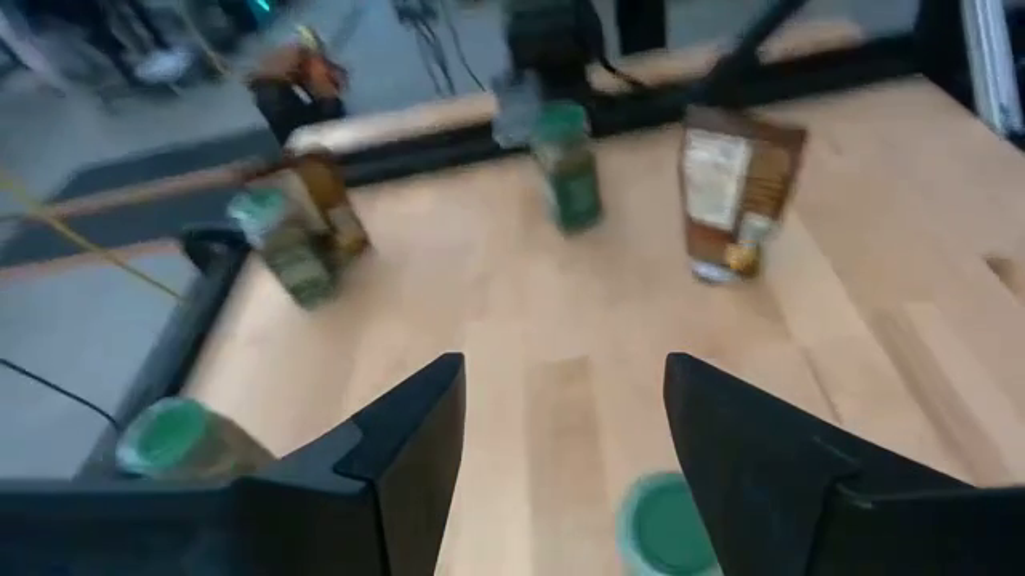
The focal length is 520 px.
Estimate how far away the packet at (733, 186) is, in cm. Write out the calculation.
Physical size ≈ 12.1 cm
Opposite edges: (714, 282), (748, 116)
Apparent size = √((748 − 714)² + (282 − 116)²) = 169 px
Depth = focal length × physical size / apparent size = 520 × 12.1 / 169 = 37.2 cm
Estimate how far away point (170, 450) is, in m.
0.264
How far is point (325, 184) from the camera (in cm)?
46.3
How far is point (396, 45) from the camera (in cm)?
320.2
